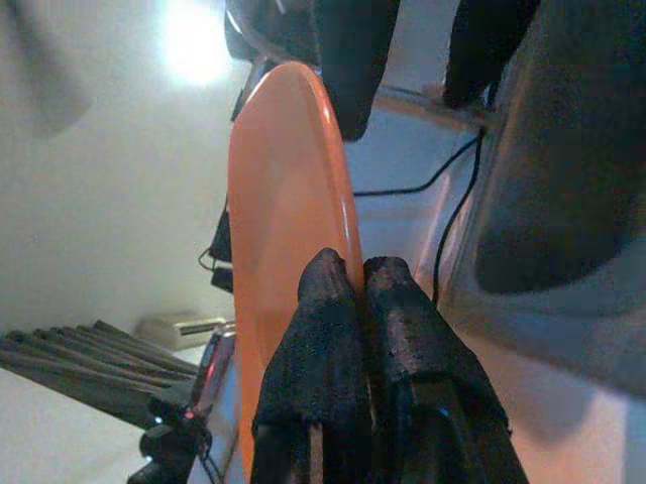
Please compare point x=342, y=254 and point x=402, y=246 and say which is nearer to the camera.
point x=342, y=254
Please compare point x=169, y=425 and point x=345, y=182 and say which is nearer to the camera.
point x=345, y=182
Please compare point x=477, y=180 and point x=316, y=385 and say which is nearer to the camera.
point x=316, y=385
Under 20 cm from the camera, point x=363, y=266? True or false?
True
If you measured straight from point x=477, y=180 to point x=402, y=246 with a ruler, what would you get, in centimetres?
13.0
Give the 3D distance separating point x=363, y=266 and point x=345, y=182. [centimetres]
2.1
